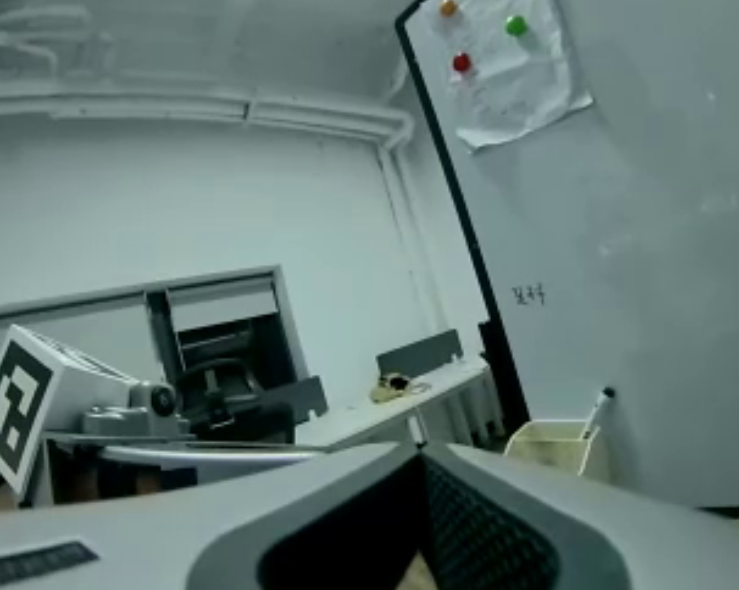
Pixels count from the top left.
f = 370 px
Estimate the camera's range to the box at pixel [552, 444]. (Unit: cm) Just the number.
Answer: 44.0
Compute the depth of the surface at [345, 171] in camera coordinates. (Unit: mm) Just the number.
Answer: 2920
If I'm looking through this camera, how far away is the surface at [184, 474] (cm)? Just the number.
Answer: 14.8
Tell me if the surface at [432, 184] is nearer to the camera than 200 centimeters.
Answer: No
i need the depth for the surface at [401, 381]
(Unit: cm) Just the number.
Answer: 231.6
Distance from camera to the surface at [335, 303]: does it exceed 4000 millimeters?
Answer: No
